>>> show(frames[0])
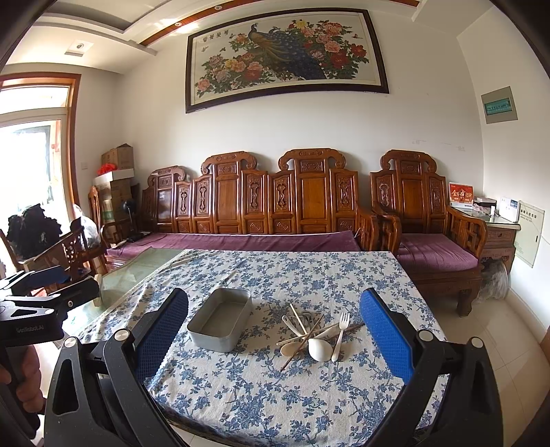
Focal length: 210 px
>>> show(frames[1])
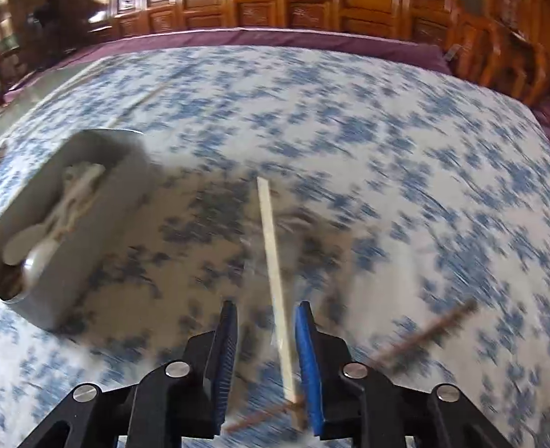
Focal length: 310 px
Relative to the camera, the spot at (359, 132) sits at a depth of 0.35 m.
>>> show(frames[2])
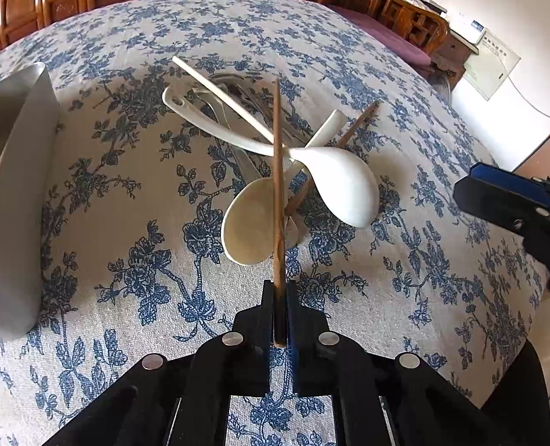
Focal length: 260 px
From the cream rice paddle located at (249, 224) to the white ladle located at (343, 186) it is 0.06 m.
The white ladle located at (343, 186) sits 0.15 m from the camera.
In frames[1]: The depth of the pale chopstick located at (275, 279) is 0.22 m.
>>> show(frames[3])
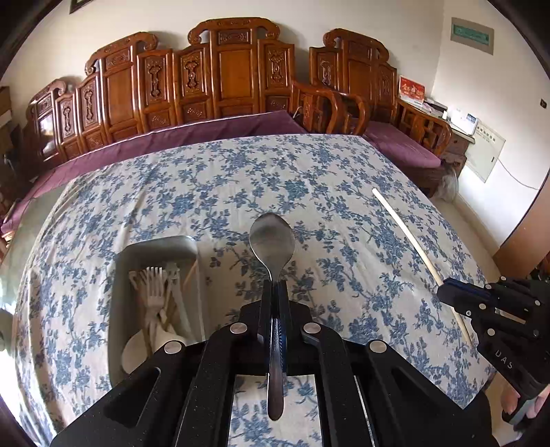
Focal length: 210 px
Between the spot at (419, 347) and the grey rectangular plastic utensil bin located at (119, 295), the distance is 0.41 m.
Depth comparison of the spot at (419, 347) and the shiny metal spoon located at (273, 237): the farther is the spot at (419, 347).
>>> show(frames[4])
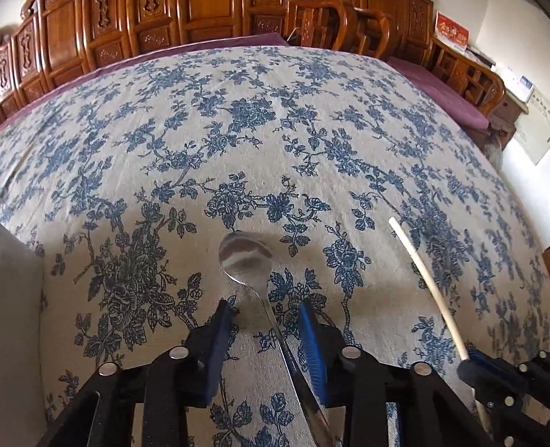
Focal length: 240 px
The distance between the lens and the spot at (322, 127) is 0.23 m.
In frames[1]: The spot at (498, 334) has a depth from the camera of 0.18 m.
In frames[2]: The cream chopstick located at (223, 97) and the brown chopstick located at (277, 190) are 0.09 m apart.
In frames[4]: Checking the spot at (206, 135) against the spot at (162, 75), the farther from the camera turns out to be the spot at (162, 75).
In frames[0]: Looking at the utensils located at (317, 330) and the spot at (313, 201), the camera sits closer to the utensils located at (317, 330).
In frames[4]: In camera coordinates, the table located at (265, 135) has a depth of 0.21 m.
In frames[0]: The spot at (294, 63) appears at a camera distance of 1.34 m.
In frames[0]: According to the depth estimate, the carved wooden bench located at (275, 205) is 1.64 m from the camera.
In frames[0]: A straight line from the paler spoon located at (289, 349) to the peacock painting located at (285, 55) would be 1.97 m long.
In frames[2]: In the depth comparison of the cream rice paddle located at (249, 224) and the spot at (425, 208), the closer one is the cream rice paddle located at (249, 224).
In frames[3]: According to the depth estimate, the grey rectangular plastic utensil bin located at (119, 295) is 0.21 m from the camera.
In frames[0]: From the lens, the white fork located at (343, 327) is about 0.48 m away.
